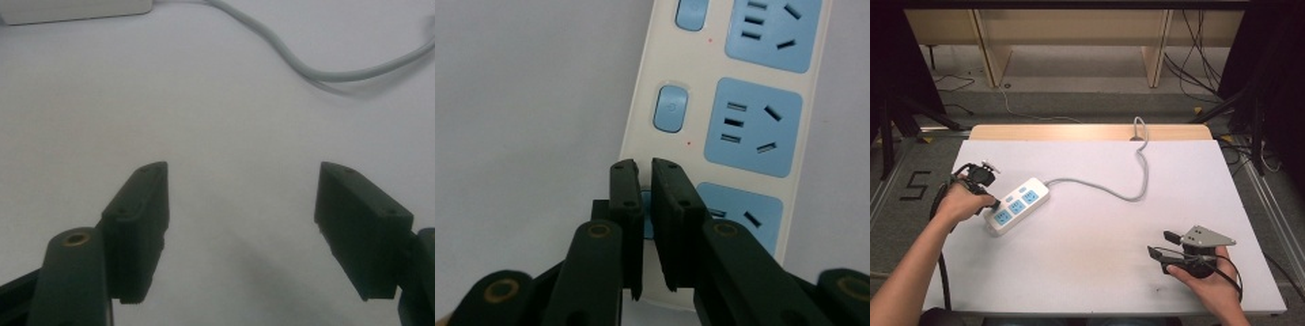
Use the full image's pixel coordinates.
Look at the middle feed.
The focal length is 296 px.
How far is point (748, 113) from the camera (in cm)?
11.5
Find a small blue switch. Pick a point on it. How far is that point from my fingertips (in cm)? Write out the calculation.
Where the fingertips would meet: pixel (645, 182), depth ≈ 11.4 cm
Small blue switch: pixel (671, 108), depth ≈ 11.5 cm
Forward = object depth - fingertip depth = 11.5 - 11.4 = 0.1 cm
Right of the fingertips ≈ 1.0 cm
Down from the fingertips ≈ -2.9 cm
Straight-line distance = √(forward² + right² + down²) = √(0.1² + 1.0² + (-2.9)²) = 3.1 cm
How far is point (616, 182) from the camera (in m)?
0.086
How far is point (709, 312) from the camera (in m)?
0.067
